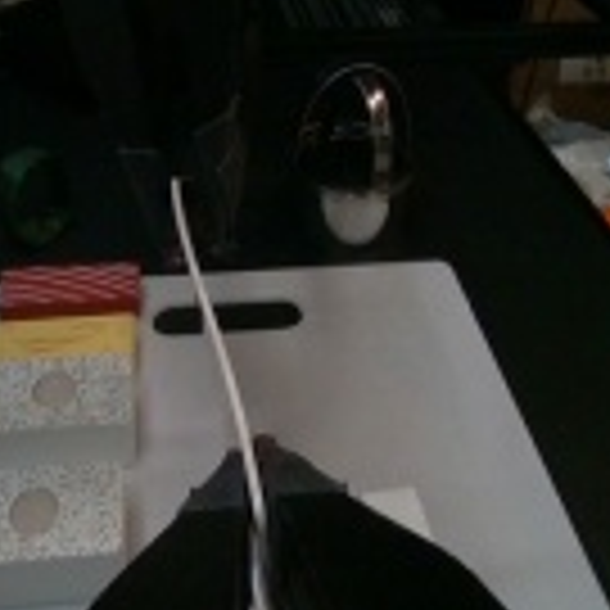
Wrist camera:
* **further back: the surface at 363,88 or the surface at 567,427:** the surface at 363,88
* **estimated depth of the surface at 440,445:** 34.8 cm
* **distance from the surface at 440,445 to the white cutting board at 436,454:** 0.6 cm
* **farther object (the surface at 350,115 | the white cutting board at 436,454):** the surface at 350,115
